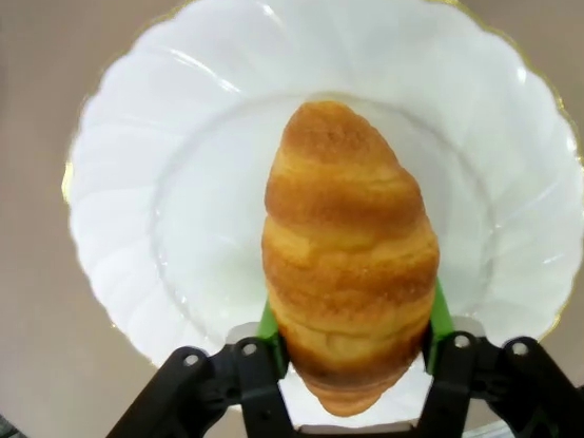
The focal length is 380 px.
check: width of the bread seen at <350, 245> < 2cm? no
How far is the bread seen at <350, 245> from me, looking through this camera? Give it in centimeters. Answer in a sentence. That's 10.0cm.
